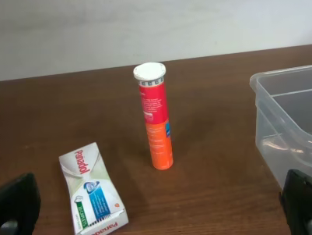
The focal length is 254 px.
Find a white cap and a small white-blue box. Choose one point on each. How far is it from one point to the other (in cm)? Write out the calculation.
White cap: pixel (149, 71), depth ≈ 26.7 cm
Small white-blue box: pixel (93, 191), depth ≈ 26.5 cm
Difference in the image plane ≈ 13.9 cm
Depth difference = 26.7 - 26.5 = 0.2 cm
Distance = sqrt(difference in the image plane^2 + depth difference^2) = sqrt(13.9^2 + 0.2^2) = 13.9 cm
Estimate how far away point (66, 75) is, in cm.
62.9
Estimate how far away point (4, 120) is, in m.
0.473
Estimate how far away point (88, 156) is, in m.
0.324
